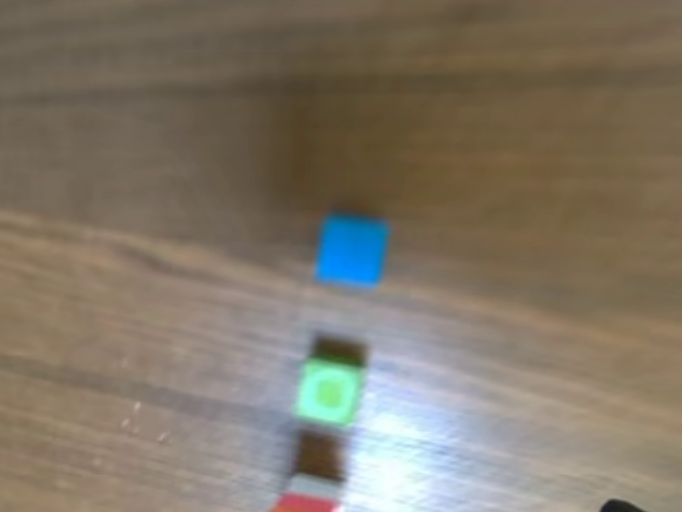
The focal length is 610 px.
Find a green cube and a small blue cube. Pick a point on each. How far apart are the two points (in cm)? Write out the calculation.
Green cube: at (331, 382), depth: about 26.3 cm
Small blue cube: at (348, 260), depth: about 25.9 cm
Offset in the image plane: about 5.2 cm
Depth offset = 26.3 - 25.9 = 0.4 cm
Distance = sqrt(offset in the image plane^2 + depth offset^2) = sqrt(5.2^2 + 0.4^2) = 5.2 cm
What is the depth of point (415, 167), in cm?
27.6
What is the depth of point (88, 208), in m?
0.305
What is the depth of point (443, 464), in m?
0.285
